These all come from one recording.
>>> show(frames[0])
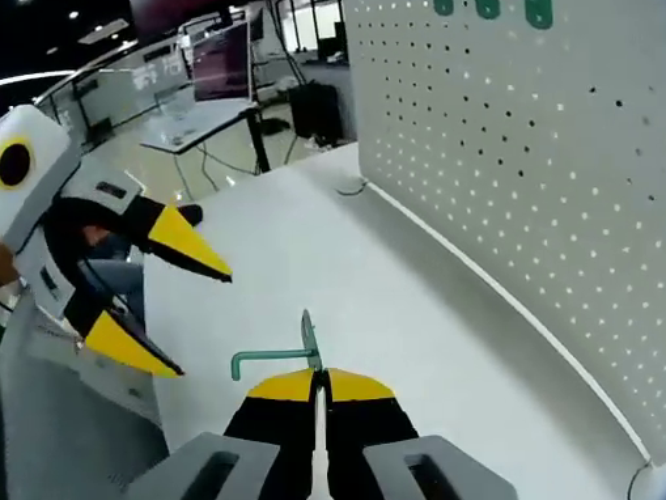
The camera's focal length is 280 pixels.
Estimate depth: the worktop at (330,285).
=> 34.4 cm
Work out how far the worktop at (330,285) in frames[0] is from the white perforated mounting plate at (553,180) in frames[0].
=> 27.7 cm
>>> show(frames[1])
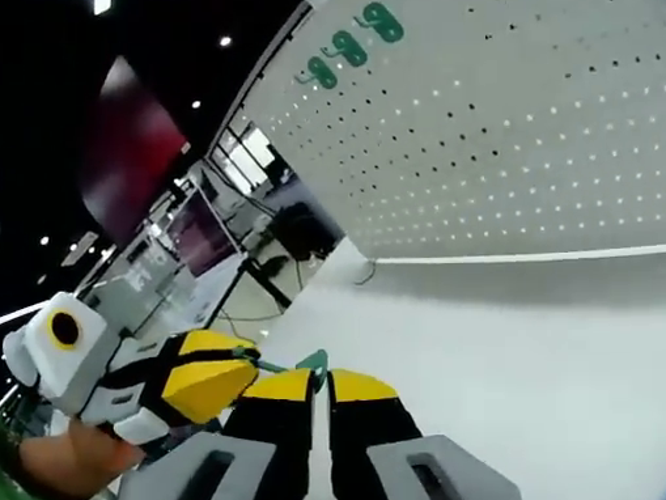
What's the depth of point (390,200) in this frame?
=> 37.9 cm
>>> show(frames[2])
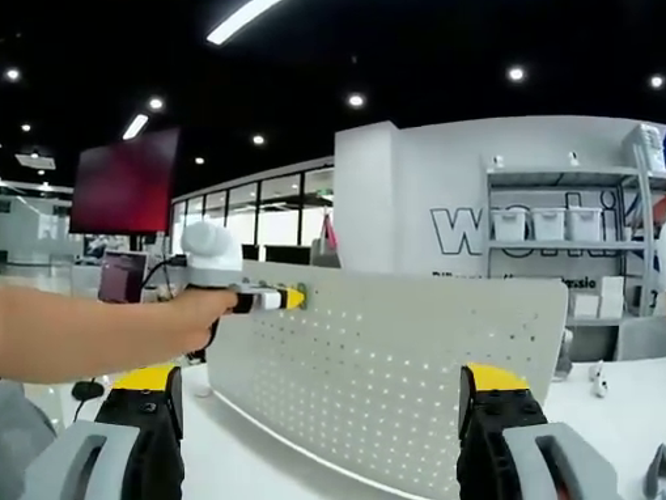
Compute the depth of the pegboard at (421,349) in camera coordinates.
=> 32.3 cm
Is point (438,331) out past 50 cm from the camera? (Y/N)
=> N
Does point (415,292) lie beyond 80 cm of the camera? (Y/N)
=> N
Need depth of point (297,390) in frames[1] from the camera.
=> 8.6 cm
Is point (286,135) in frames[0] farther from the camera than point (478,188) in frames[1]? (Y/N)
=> Y
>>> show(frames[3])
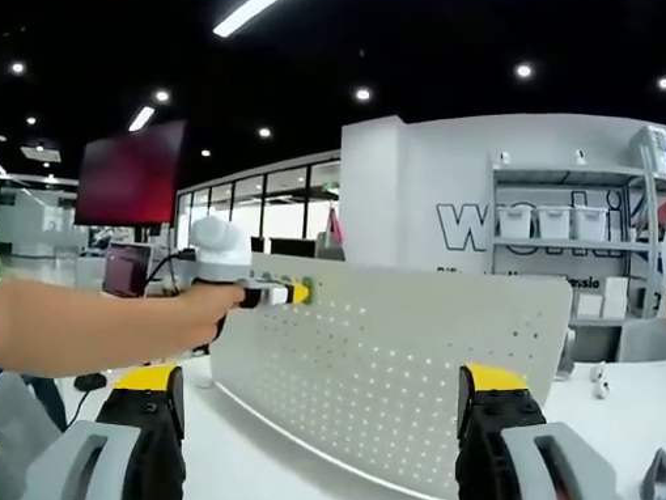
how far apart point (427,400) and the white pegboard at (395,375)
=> 5.8 cm
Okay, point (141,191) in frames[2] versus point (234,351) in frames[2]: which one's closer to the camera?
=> point (234,351) in frames[2]
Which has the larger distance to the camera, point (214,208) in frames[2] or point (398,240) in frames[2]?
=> point (214,208) in frames[2]
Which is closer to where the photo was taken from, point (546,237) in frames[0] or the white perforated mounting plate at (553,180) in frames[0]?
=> the white perforated mounting plate at (553,180) in frames[0]
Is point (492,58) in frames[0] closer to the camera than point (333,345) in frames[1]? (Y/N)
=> Y
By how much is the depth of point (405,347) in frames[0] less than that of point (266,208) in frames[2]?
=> 450.4 cm
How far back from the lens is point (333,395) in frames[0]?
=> 8.3 cm
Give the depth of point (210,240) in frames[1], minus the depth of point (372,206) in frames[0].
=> 32.9 cm
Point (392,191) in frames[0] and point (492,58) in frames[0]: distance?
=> 27.7 cm
